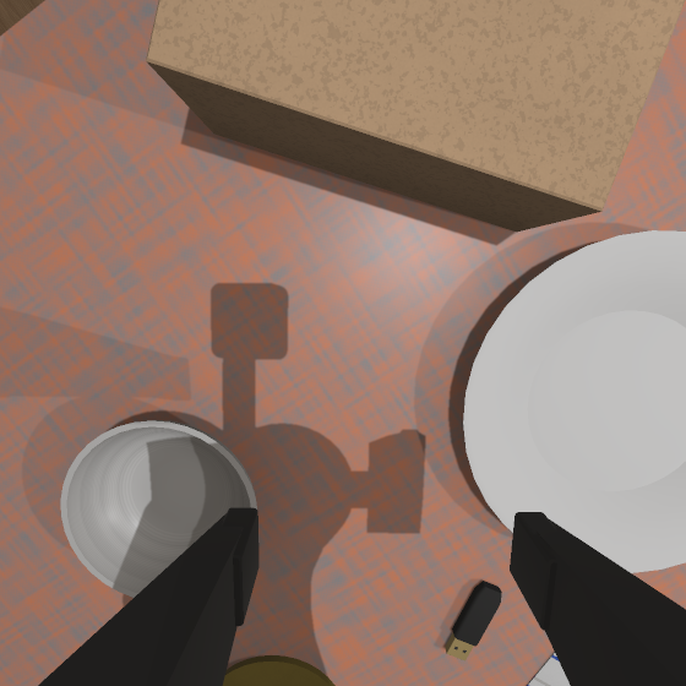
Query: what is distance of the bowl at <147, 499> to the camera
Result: 22.8 cm
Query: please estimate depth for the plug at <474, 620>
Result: 23.6 cm
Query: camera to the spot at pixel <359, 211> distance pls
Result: 20.7 cm
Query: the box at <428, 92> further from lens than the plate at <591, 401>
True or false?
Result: False
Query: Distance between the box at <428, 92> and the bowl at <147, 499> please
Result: 23.1 cm
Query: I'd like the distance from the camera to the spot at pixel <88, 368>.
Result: 22.1 cm
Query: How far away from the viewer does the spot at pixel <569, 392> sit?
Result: 21.8 cm
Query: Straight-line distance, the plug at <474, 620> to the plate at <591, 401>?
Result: 13.7 cm
